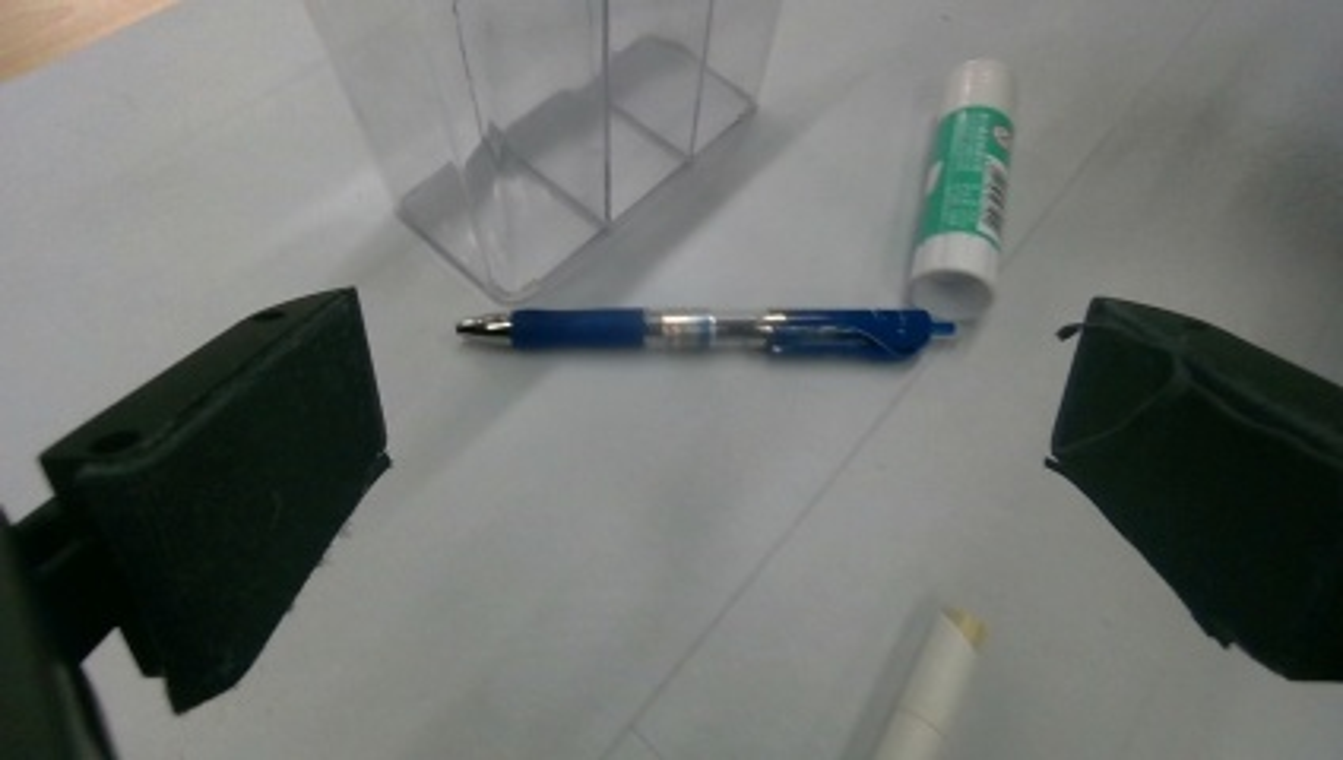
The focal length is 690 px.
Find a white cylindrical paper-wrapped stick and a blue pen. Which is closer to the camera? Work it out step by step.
White cylindrical paper-wrapped stick: at (929, 701), depth ≈ 15.6 cm
Blue pen: at (869, 334), depth ≈ 20.3 cm
Depths: 15.6 < 20.3
Answer: white cylindrical paper-wrapped stick
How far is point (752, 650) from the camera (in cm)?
16.9
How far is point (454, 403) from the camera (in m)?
0.194
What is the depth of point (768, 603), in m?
0.174
